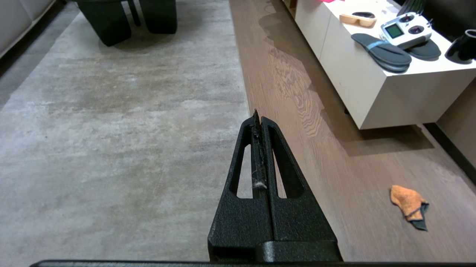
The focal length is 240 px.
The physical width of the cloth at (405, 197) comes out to 9.8 cm.
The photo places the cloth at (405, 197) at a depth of 95.4 cm.
